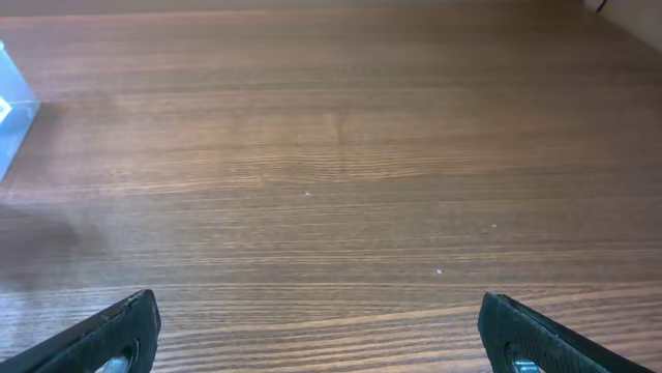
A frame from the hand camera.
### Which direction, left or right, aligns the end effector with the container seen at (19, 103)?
Left.

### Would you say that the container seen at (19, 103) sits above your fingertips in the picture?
Yes.

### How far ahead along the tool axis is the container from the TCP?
Roughly 26.7 cm.

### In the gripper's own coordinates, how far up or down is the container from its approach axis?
Up: 0.7 cm.

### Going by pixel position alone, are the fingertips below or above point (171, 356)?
Above.

